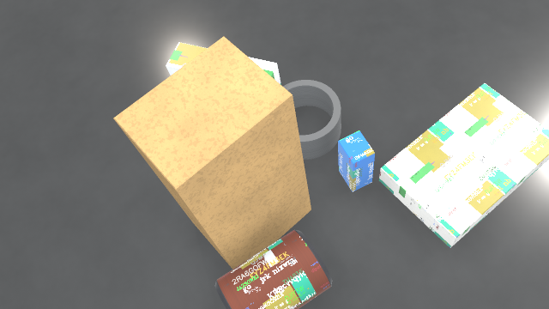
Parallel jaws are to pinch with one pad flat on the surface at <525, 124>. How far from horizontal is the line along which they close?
90 degrees
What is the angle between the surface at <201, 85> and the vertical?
90 degrees
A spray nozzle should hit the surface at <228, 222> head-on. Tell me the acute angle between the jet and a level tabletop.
0 degrees
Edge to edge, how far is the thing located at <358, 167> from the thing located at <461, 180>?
0.9 cm
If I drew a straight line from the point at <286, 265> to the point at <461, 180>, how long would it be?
23.0 cm
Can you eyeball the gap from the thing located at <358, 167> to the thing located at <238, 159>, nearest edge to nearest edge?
5.6 cm
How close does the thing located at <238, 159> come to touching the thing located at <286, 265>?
0.5 cm
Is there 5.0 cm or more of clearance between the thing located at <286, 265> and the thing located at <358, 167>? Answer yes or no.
yes
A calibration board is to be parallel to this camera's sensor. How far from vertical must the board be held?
61 degrees
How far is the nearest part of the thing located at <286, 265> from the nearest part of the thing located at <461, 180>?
12.6 cm
